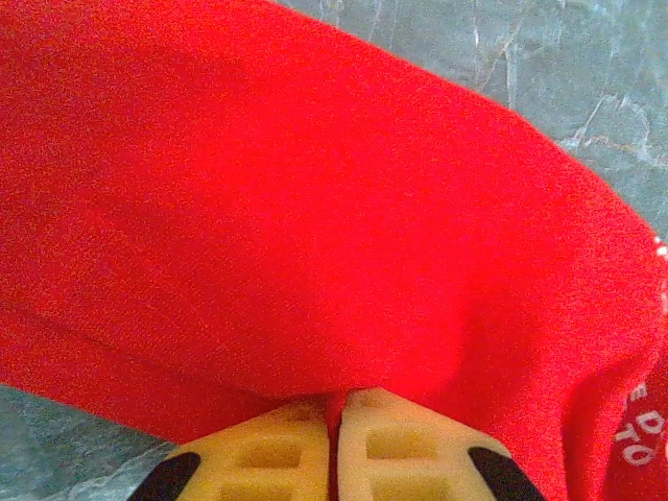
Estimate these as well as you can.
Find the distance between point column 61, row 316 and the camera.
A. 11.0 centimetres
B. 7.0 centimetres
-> B. 7.0 centimetres
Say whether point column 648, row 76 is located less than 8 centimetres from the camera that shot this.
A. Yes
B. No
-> B. No
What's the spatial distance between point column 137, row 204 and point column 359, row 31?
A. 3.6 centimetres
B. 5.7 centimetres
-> B. 5.7 centimetres
